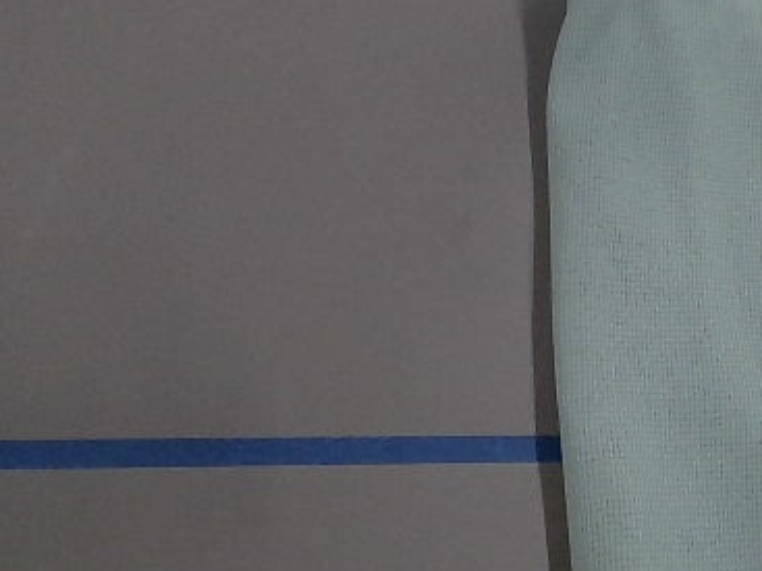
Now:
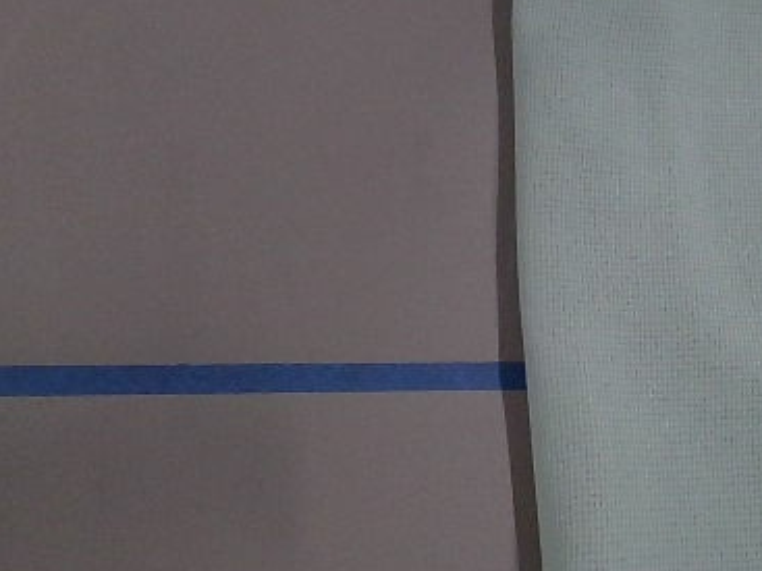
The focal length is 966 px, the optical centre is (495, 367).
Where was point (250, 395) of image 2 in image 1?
[303, 467]
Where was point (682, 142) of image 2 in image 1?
[707, 226]
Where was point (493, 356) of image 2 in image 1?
[529, 429]
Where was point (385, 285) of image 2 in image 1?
[429, 363]
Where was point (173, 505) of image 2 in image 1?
out of view
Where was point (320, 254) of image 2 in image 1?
[369, 334]
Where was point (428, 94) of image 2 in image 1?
[469, 182]
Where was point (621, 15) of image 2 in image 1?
[650, 107]
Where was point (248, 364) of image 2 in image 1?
[301, 438]
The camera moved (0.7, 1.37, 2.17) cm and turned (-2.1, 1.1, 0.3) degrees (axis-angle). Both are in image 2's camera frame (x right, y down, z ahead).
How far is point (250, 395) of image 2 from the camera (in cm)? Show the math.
Match in image 1: (303, 467)
Lens distortion: small
Corrected for the turn = (303, 467) rotated by (2.1, -1.1, -0.3) degrees = (285, 433)
Shift in y = 433 - 395 = 38 px
Pixels from centre = 433 - 367 = 66 px
Depth = (focal length * move down - pixels from centre * move ahead) / shift = (966 * 1.37 - 66 * 2.17) / 38 = (1323.42 - 143.22) / 38 = 1180.2 / 38 = 31.1 cm
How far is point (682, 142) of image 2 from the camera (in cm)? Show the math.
Match in image 1: (707, 226)
Lens distortion: small
Corrected for the turn = (707, 226) rotated by (2.1, -1.1, -0.3) degrees = (688, 189)
Shift in y = 189 - 142 = 47 px
Pixels from centre = 189 - 367 = -178 px
Depth = (focal length * move down - pixels from centre * move ahead) / shift = (966 * 1.37 - (-178) * 2.17) / 47 = (1323.42 - (-386.26)) / 47 = 1709.68 / 47 = 36.4 cm
